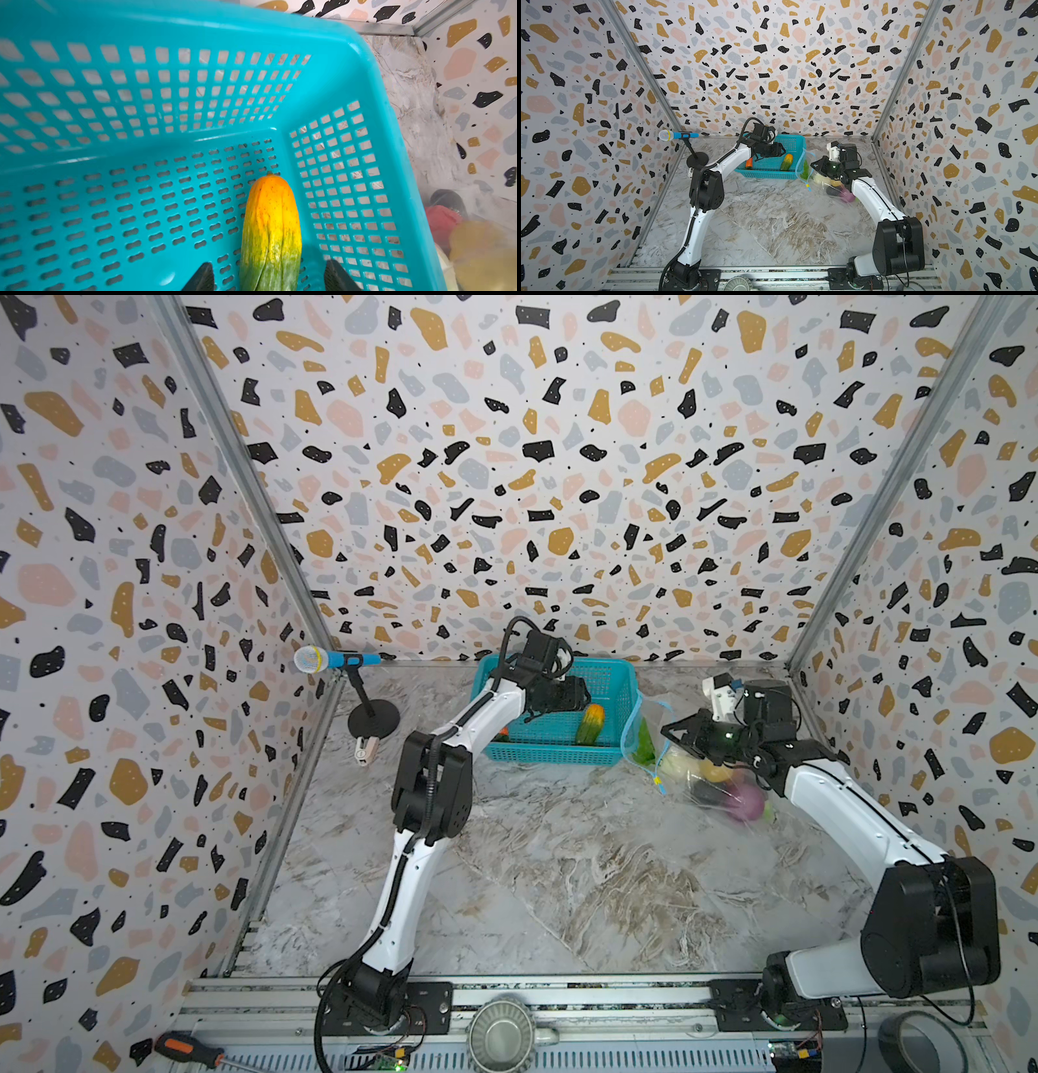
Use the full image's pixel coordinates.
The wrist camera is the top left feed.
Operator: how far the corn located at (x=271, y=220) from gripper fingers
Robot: 0.057 m
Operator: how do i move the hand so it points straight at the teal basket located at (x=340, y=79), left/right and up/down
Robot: right by 0.063 m, then up by 0.073 m
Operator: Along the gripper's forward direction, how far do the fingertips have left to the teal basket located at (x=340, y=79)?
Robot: 0.115 m
